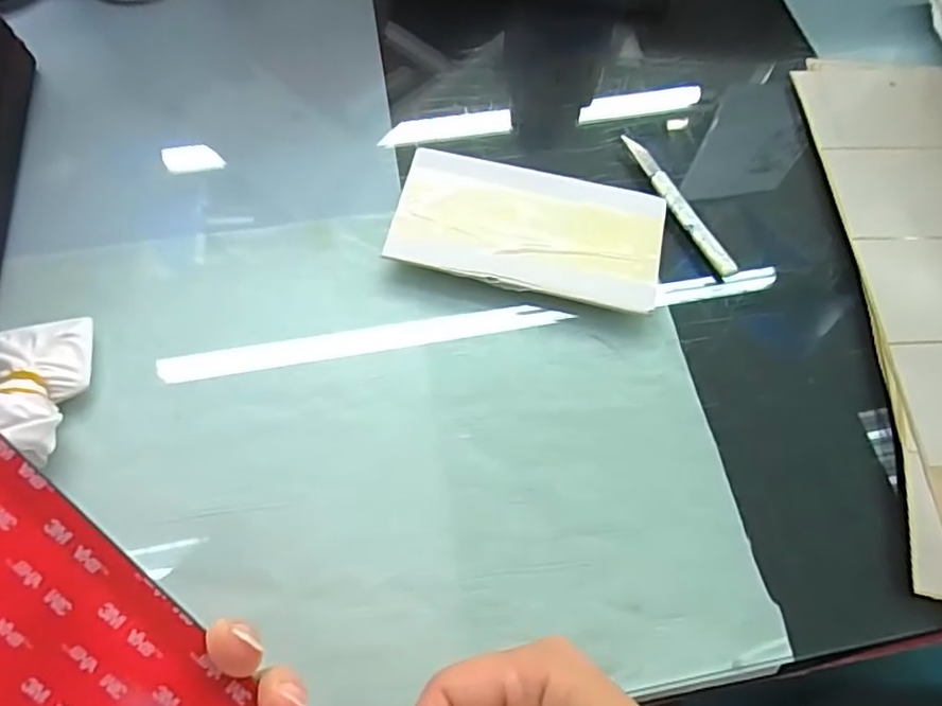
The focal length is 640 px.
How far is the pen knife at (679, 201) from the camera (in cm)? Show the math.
Opposite edges: (625, 134), (731, 276)
Physical span parallel to the image plane ≈ 10.6 cm
Span in the image = √((731 - 625)² + (276 - 134)²) = 177 px
Depth = focal length × physical span / span in the image = 640 × 10.6 / 177 = 38.3 cm
